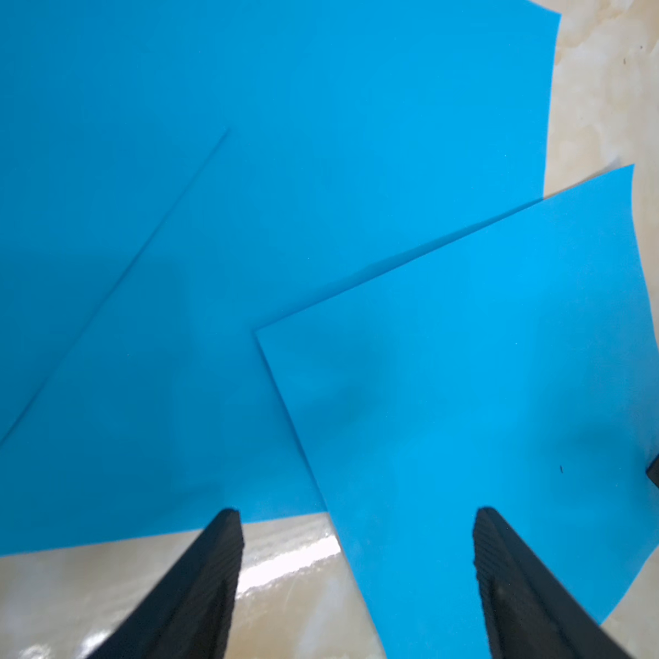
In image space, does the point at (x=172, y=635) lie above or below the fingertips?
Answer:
In the frame, the point at (x=172, y=635) is below the fingertips.
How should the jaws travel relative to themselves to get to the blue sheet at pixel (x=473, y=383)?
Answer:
Move the gripper 4.4 cm to the right, 0.2 cm up and 5.8 cm forward.
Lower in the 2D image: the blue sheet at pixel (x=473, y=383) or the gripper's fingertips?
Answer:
In the 2D image, the gripper's fingertips appear lower than the blue sheet at pixel (x=473, y=383).
